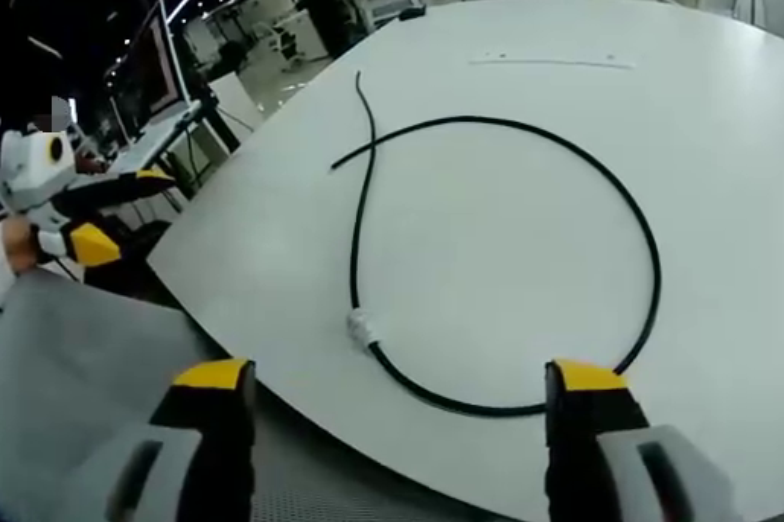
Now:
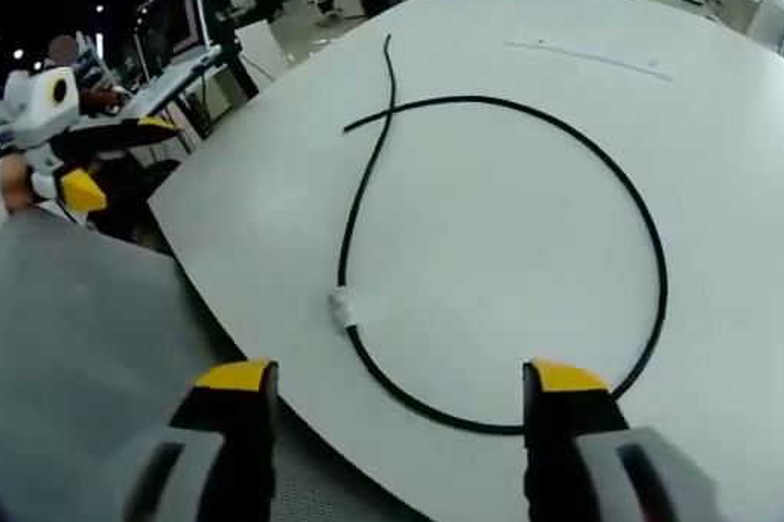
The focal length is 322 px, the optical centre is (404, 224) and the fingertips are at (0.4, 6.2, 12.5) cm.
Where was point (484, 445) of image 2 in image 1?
[512, 427]
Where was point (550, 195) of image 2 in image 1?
[539, 198]
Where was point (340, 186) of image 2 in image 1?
[336, 220]
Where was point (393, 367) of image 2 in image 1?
[417, 373]
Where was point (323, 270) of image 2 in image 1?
[334, 297]
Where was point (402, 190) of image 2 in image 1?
[397, 216]
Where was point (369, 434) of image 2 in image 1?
[404, 438]
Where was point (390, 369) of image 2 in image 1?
[415, 375]
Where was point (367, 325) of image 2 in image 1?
[386, 339]
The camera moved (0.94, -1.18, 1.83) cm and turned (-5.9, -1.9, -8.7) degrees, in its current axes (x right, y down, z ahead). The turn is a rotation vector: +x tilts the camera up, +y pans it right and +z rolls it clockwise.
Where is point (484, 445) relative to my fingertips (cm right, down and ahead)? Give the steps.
Same point in image 1: (512, 427)
Lens distortion: large, but it mostly cancels out here
Without the rotation = (512, 427) rotated by (5.9, 1.9, 8.7) degrees = (489, 399)
Disparity in y = 399 − 445 = -46 px
Pixels from centre = 399 − 224 = 175 px
Depth = (focal length × move down − pixels from centre × move ahead) ÷ disparity = (322 × (-1.18) − 175 × 1.83) ÷ (-46) = (-379.96 − 320.25) ÷ (-46) = -700.21 ÷ (-46) = 15.2 cm
Right of the camera ≈ 4.7 cm
Down from the camera ≈ 13.0 cm
From the fingertips = (right, down, depth) − fingertips = (4.7, 13.0, 15.2) − (0.4, 6.2, 12.5) = (4.3, 6.8, 2.7) cm
Between the fingers? no
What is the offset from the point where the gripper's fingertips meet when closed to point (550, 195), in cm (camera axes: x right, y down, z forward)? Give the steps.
Same point in image 1: (539, 198)
Lens distortion: small
Without the rotation = (539, 198) rotated by (5.9, 1.9, 8.7) degrees = (558, 186)
Disparity in y = 186 − 195 = -9 px, too small to triangulate
Depth ≈ 25.3 cm
Right of the camera ≈ 12.4 cm
Down from the camera ≈ -2.5 cm
From the fingertips = (right, down, depth) − fingertips = (12.4, -2.5, 25.3) − (0.4, 6.2, 12.5) = (12.0, -8.7, 12.8) cm
Between the fingers? no
